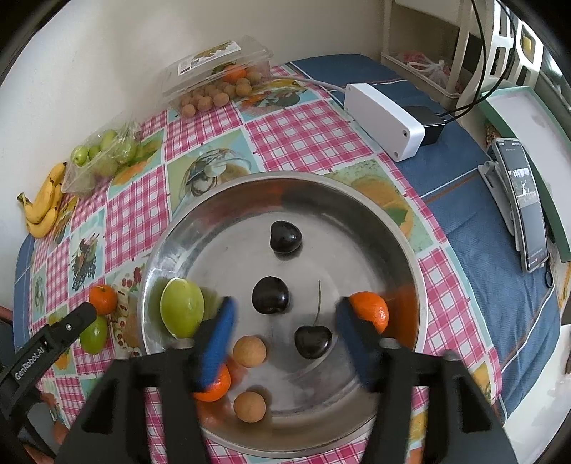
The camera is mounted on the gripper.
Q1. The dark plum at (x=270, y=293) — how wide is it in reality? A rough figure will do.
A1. 28 mm

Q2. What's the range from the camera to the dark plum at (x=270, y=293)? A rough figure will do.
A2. 155 mm

